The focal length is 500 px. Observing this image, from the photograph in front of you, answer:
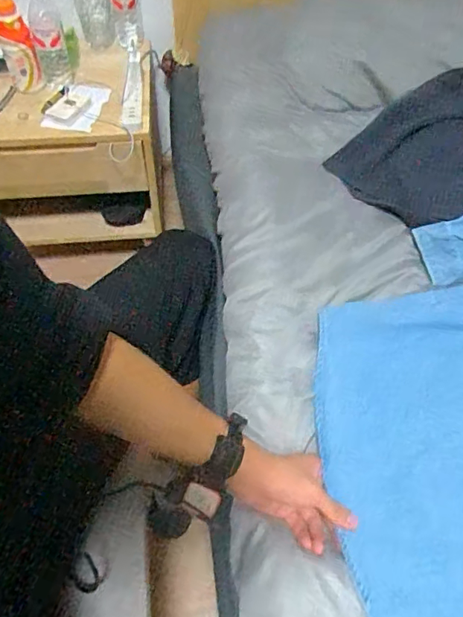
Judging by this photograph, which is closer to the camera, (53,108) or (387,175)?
(387,175)

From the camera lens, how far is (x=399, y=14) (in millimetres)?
1069

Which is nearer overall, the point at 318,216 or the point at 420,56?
the point at 318,216

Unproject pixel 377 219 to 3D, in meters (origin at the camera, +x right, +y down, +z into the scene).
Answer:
(0.251, -0.154, 0.838)

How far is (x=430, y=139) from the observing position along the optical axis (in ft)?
2.82

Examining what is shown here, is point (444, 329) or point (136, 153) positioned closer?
point (444, 329)

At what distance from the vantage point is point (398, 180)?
2.835 feet

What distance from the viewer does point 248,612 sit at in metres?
0.58

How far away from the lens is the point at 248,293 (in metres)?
0.77

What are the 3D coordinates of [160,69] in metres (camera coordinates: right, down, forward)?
(-0.198, -0.662, 1.300)

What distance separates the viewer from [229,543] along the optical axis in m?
0.62

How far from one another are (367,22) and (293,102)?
0.32 meters

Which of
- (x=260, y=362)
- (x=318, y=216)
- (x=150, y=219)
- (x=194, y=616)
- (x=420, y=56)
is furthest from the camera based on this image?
(x=150, y=219)

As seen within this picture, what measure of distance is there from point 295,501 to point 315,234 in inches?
16.42

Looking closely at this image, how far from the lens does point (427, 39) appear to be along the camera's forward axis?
107.1 cm

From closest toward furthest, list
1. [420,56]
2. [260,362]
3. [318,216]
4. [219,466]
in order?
[219,466]
[260,362]
[318,216]
[420,56]

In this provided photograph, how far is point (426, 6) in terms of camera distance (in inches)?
40.29

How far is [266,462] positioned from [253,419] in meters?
0.09

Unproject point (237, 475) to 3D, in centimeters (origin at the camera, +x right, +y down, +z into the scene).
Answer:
(0.7, 18.4, 59.1)

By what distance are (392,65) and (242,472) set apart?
1030 mm

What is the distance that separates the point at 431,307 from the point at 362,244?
0.15m

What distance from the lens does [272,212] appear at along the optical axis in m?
0.88

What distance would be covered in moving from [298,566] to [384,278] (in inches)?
16.12
